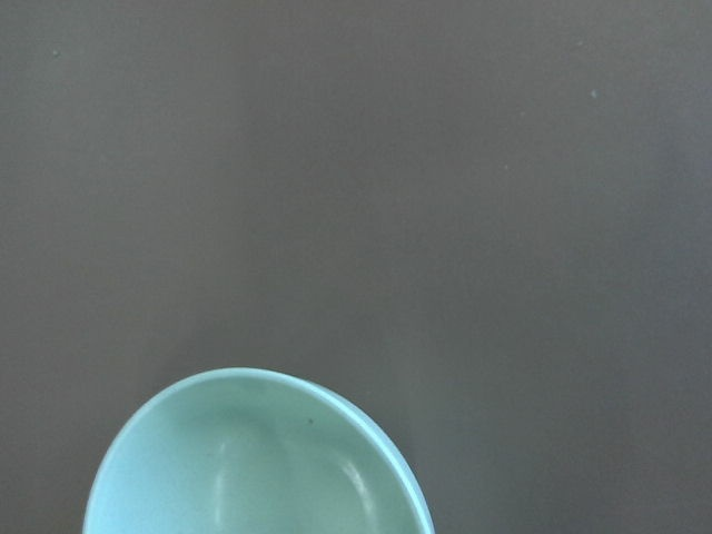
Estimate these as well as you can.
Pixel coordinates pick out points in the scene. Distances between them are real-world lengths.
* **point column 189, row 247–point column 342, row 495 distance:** 133 mm
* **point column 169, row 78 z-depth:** 260 mm
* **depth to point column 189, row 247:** 249 mm
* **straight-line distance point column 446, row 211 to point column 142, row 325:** 157 mm
